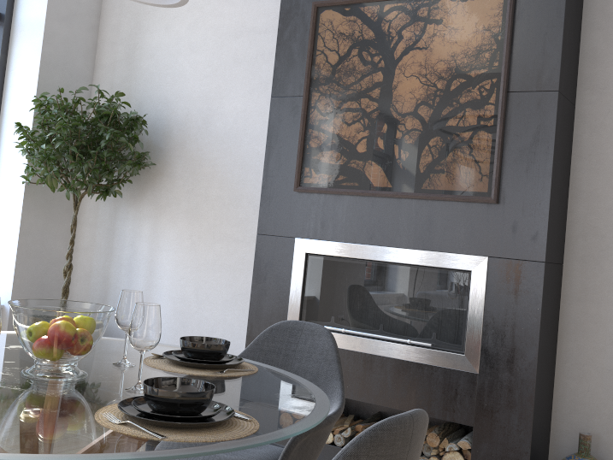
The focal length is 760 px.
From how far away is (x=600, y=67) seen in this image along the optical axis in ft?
11.3

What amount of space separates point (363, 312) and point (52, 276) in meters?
2.42

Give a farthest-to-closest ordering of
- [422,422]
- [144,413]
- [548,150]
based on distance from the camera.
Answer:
[548,150], [144,413], [422,422]

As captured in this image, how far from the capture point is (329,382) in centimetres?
266

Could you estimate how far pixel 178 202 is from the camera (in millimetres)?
4726

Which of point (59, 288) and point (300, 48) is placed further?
point (59, 288)

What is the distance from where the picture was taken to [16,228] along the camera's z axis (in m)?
4.83

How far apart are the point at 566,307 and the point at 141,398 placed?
7.61 ft

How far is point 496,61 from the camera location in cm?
336

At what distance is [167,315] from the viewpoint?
4706mm

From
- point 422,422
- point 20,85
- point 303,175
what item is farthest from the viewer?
point 20,85

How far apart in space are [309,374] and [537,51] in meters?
1.72

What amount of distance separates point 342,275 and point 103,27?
271 cm

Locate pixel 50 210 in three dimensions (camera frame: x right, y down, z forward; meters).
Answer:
(-1.69, -0.13, 5.00)

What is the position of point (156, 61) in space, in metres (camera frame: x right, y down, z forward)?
(-0.98, -1.10, 4.90)

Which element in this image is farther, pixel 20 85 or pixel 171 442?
pixel 20 85

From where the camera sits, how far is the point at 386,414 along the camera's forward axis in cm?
390

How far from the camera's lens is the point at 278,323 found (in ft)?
9.53

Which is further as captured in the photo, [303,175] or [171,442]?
[303,175]

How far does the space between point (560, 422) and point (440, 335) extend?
66 cm

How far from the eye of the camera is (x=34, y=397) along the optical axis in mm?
1768

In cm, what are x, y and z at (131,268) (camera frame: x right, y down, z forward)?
(-113, 25, 490)

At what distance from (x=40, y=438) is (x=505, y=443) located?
2.31 meters
